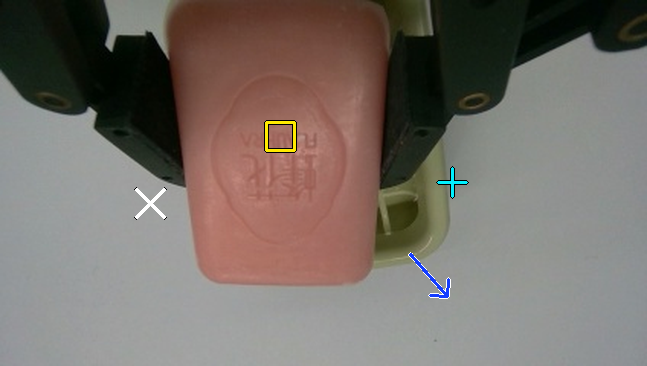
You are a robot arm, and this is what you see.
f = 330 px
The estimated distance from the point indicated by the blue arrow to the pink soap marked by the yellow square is 0.16 metres.
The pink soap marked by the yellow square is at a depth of 0.08 metres.
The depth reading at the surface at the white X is 0.18 metres.
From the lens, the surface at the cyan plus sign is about 0.16 metres away.
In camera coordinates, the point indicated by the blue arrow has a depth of 0.19 metres.
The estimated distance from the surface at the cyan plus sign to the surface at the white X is 0.16 metres.
